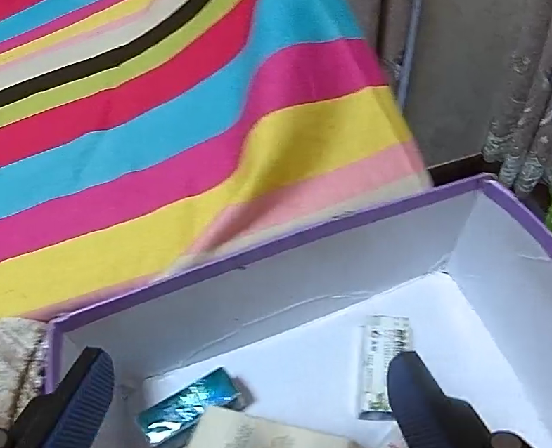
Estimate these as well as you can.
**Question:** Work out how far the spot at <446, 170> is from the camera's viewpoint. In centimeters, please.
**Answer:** 103.6cm, roughly.

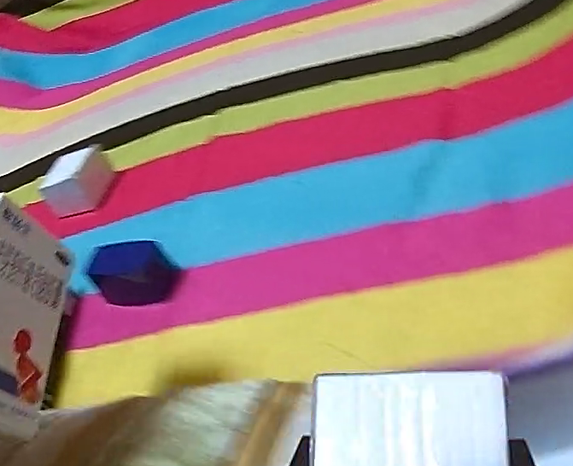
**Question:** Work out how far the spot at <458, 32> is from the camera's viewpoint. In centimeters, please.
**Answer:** 40.6cm, roughly.

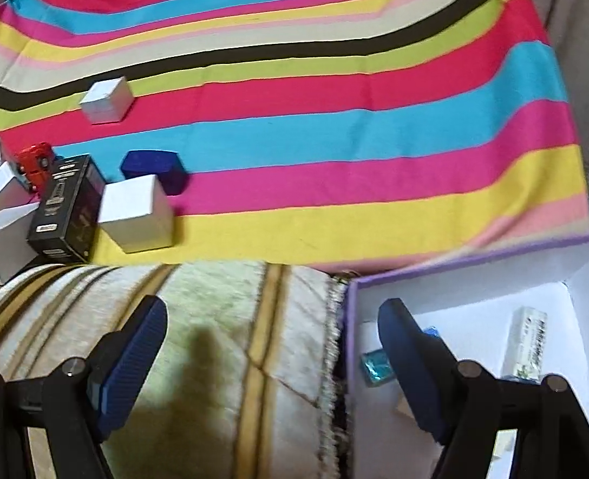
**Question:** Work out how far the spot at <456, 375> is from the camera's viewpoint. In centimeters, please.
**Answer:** 7.3cm, roughly.

